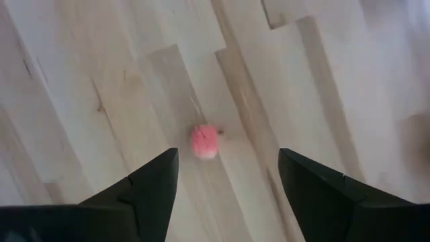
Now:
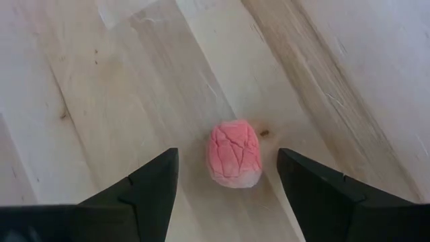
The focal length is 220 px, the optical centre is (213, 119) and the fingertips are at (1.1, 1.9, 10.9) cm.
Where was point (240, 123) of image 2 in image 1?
[209, 126]
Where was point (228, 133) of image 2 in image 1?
[202, 131]
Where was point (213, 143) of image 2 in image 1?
[195, 137]
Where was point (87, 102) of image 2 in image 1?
[117, 102]
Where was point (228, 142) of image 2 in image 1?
[202, 136]
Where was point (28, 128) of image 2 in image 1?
[73, 114]
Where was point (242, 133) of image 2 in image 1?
[209, 132]
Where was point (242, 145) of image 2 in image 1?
[209, 138]
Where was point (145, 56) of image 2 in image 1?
[157, 79]
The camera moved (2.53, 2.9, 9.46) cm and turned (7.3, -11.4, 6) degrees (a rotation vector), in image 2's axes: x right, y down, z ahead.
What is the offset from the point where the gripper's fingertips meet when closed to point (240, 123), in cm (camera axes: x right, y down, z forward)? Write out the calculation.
In image 1: (209, 126)
Lens distortion: small
With the camera's turn undone = (209, 126) rotated by (-7.3, 11.4, -6) degrees = (256, 153)
Disparity in y = 153 - 123 = 30 px
Pixels from centre = 153 - 119 = 34 px
Depth = (focal length · move down - pixels from centre · move ahead) / disparity = (220 · 2.9 - 34 · 9.46) / 30 = (638 - 321.64) / 30 = 316.36 / 30 = 10.5 cm
Right of the camera = (x - centre x) · depth / focal length = (240 - 213) · 10.5 / 220 = 1.3 cm
Down from the camera = (y - centre y) · depth / focal length = (123 - 119) · 10.5 / 220 = 0.2 cm
From the fingertips = (right, down, depth) - fingertips = (1.3, 0.2, 10.5) - (1.1, 1.9, 10.9) = (0.2, -1.7, -0.4) cm
Would closing now pinch that exact spot? maybe
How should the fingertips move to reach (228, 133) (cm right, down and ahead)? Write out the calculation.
In image 1: (202, 131)
Lens distortion: small
With the camera's turn undone = (202, 131) rotated by (-7.3, 11.4, -6) degrees = (249, 159)
Disparity in y = 159 - 133 = 26 px
Pixels from centre = 159 - 119 = 40 px
Depth = (focal length · move down - pixels from centre · move ahead) / disparity = (220 · 2.9 - 40 · 9.46) / 26 = (638 - 378.4) / 26 = 259.6 / 26 = 10.0 cm
Right of the camera = (x - centre x) · depth / focal length = (228 - 213) · 10.0 / 220 = 0.7 cm
Down from the camera = (y - centre y) · depth / focal length = (133 - 119) · 10.0 / 220 = 0.6 cm
From the fingertips = (right, down, depth) - fingertips = (0.7, 0.6, 10.0) - (1.1, 1.9, 10.9) = (-0.4, -1.3, -0.9) cm
Would closing now pinch that exact spot? maybe
